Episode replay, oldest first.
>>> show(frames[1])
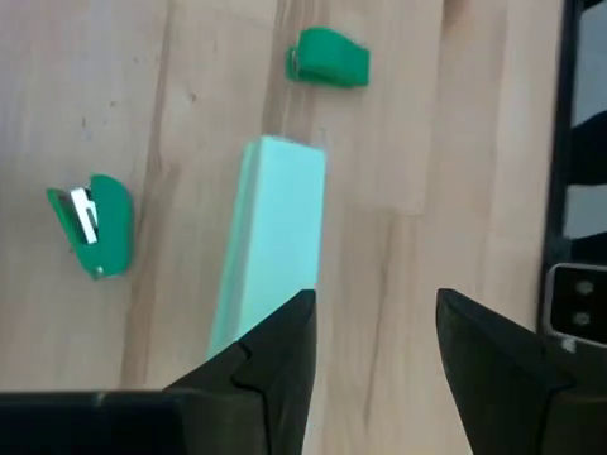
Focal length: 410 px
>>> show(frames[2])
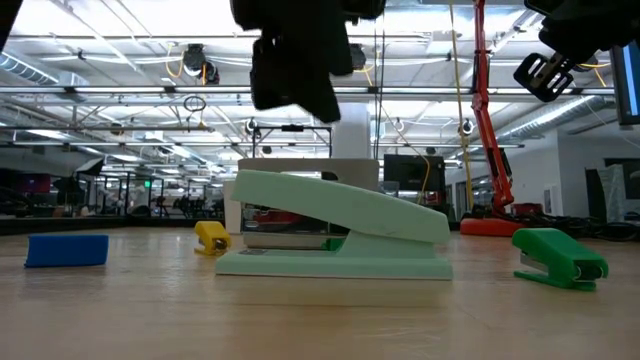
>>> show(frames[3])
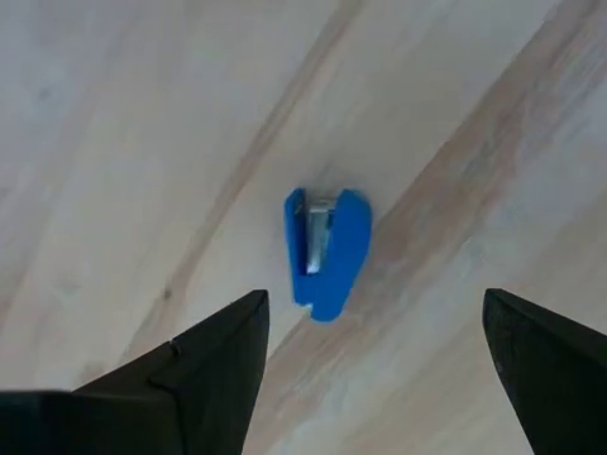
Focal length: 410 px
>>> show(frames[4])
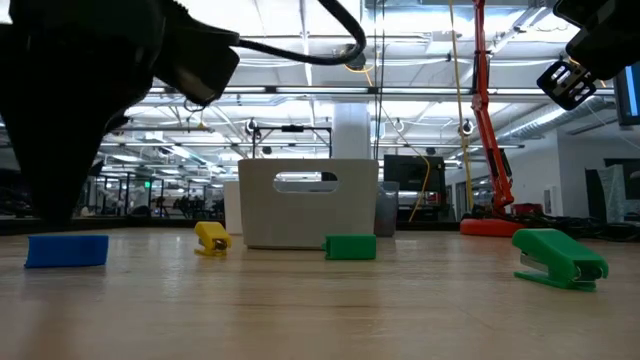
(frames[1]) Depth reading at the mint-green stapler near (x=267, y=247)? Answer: 15.3 cm
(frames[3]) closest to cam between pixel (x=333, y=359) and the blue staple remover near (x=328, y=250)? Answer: the blue staple remover near (x=328, y=250)
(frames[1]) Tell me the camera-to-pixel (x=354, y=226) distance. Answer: 21.1 cm
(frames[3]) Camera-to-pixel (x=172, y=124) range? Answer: 13.9 cm
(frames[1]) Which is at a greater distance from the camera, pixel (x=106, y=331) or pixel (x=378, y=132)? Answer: pixel (x=378, y=132)
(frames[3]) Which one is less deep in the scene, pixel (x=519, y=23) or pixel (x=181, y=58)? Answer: pixel (x=519, y=23)
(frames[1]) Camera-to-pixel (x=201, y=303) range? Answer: 18.8 cm
